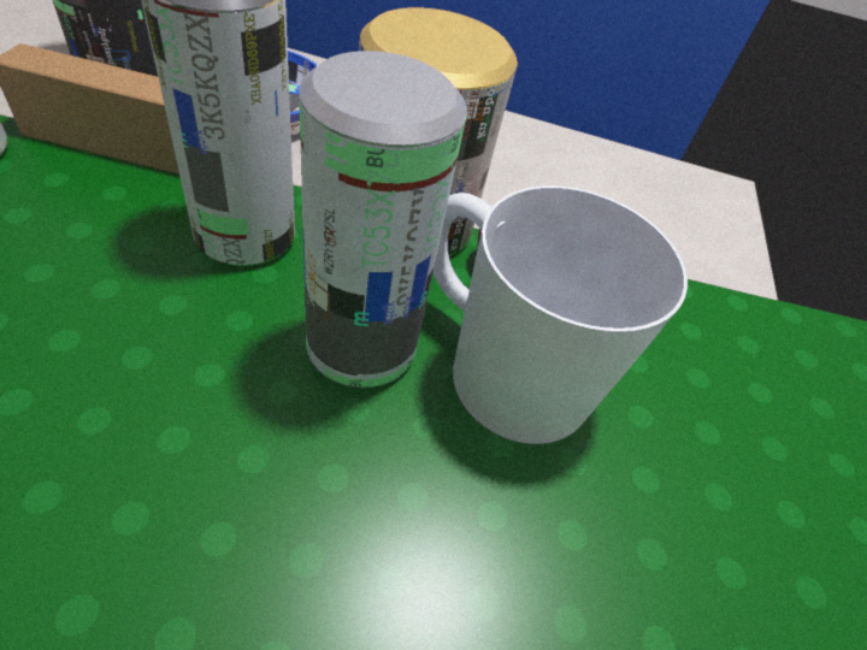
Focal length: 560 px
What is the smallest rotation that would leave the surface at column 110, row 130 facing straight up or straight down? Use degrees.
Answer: 90 degrees
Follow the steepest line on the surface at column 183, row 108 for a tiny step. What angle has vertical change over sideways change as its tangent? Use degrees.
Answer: 90 degrees
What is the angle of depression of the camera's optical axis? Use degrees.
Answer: 49 degrees
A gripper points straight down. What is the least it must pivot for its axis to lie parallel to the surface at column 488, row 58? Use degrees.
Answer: 90 degrees
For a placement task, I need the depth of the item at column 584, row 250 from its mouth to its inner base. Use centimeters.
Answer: 8.3 centimetres
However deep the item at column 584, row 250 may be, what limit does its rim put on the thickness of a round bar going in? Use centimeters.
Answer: 7.7 centimetres
